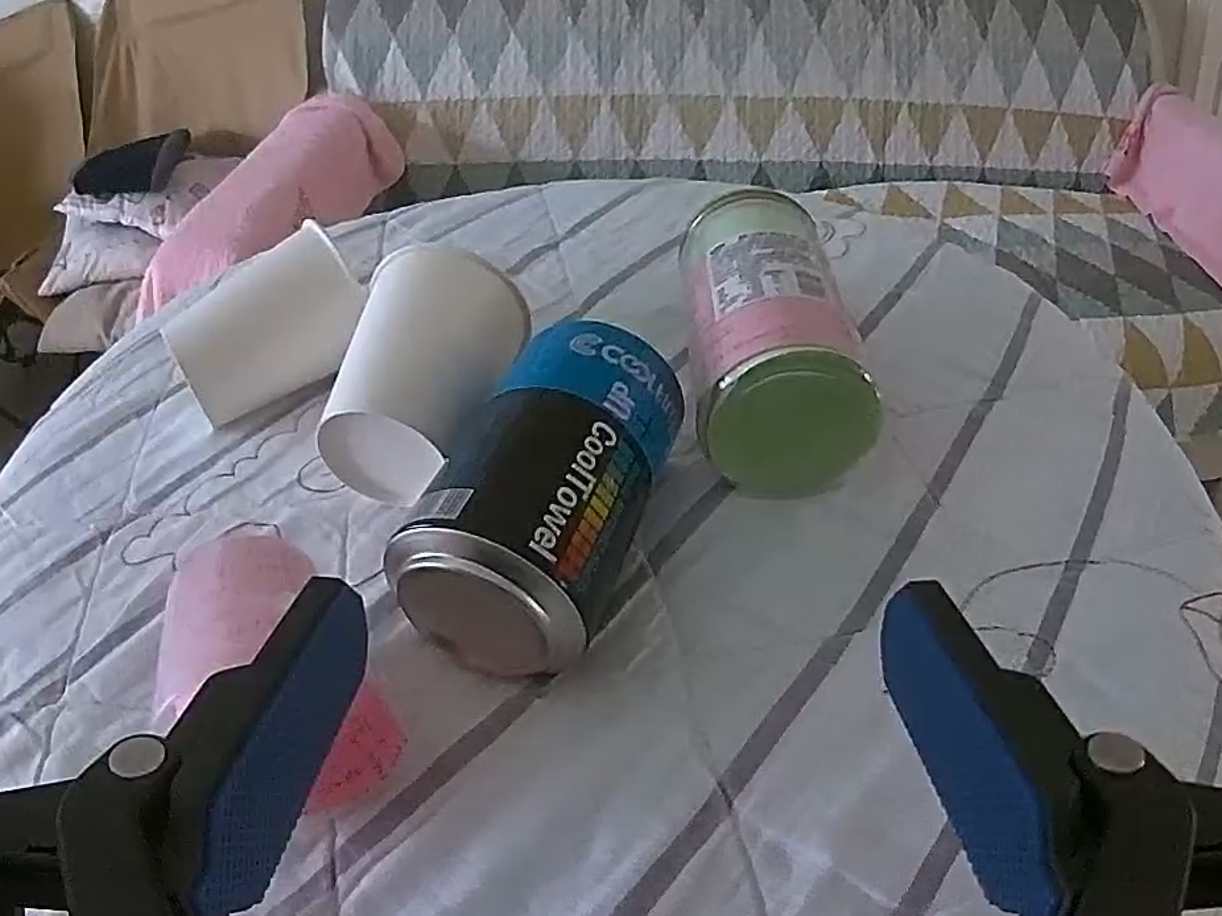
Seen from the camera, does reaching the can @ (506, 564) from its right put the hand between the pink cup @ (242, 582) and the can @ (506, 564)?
no
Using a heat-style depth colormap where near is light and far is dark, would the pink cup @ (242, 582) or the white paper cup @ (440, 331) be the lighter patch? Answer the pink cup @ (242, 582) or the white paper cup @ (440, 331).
the pink cup
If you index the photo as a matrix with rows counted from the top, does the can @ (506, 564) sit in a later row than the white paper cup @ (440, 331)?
yes
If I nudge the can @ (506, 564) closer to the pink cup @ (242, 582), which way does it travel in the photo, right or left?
left
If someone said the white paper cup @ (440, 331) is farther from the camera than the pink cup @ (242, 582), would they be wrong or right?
right
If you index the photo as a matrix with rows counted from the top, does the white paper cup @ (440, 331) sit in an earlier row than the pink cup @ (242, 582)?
yes
